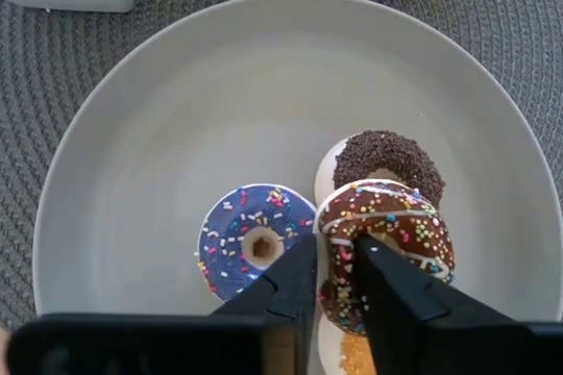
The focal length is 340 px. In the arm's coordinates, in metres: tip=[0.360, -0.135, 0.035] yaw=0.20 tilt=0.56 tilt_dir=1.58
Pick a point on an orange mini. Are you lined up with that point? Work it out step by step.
Orange mini: at (355, 357)
Where the gripper would land: (326, 250)
Offset right in the picture: about 0.010 m
Offset up in the picture: about -0.035 m
Picture right, in the arm's axes = (cos(yaw), sin(yaw)) = (cos(0.20), sin(0.20)) = (0.980, 0.199)
Picture up, in the arm's axes = (-sin(yaw), cos(yaw)) = (-0.199, 0.980)
Move = offset right * picture right + offset up * picture up = 0.010 * (0.980, 0.199) + (-0.035) * (-0.199, 0.980) = (0.017, -0.032) m
Goal = tip + move = (0.360, -0.135) + (0.017, -0.032) = (0.377, -0.167) m
Length of the move = sqrt(0.017^2 + (-0.032)^2) = 0.036 m
Lined up (within 0.02 m)? 0.036 >= 0.02, so no
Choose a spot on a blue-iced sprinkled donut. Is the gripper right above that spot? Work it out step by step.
Blue-iced sprinkled donut: at (252, 239)
Where the gripper would land: (326, 250)
Offset right in the picture: about -0.024 m
Offset up in the picture: about 0.005 m
Picture right, in the arm's axes = (cos(yaw), sin(yaw)) = (cos(0.20), sin(0.20)) = (0.980, 0.199)
Picture up, in the arm's axes = (-sin(yaw), cos(yaw)) = (-0.199, 0.980)
Move = offset right * picture right + offset up * picture up = -0.024 * (0.980, 0.199) + 0.005 * (-0.199, 0.980) = (-0.025, 0.000) m
Goal = tip + move = (0.360, -0.135) + (-0.025, 0.000) = (0.335, -0.135) m
Length of the move = sqrt((-0.025)^2 + 0.000^2) = 0.025 m
Lined up (within 0.02 m)? 0.025 >= 0.02, so no
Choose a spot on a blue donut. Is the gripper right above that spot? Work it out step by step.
Blue donut: at (227, 245)
Where the gripper would land: (326, 250)
Offset right in the picture: about -0.033 m
Offset up in the picture: about 0.003 m
Picture right, in the arm's axes = (cos(yaw), sin(yaw)) = (cos(0.20), sin(0.20)) = (0.980, 0.199)
Picture up, in the arm's axes = (-sin(yaw), cos(yaw)) = (-0.199, 0.980)
Move = offset right * picture right + offset up * picture up = -0.033 * (0.980, 0.199) + 0.003 * (-0.199, 0.980) = (-0.033, -0.004) m
Goal = tip + move = (0.360, -0.135) + (-0.033, -0.004) = (0.327, -0.139) m
Length of the move = sqrt((-0.033)^2 + (-0.004)^2) = 0.033 m
Lined up (within 0.02 m)? 0.033 >= 0.02, so no
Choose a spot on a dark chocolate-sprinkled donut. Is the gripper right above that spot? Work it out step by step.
Dark chocolate-sprinkled donut: at (388, 164)
Where the gripper would land: (326, 250)
Offset right in the picture: about 0.026 m
Offset up in the picture: about 0.032 m
Picture right, in the arm's axes = (cos(yaw), sin(yaw)) = (cos(0.20), sin(0.20)) = (0.980, 0.199)
Picture up, in the arm's axes = (-sin(yaw), cos(yaw)) = (-0.199, 0.980)
Move = offset right * picture right + offset up * picture up = 0.026 * (0.980, 0.199) + 0.032 * (-0.199, 0.980) = (0.019, 0.037) m
Goal = tip + move = (0.360, -0.135) + (0.019, 0.037) = (0.379, -0.098) m
Length of the move = sqrt(0.019^2 + 0.037^2) = 0.042 m
Lined up (within 0.02 m)? 0.042 >= 0.02, so no
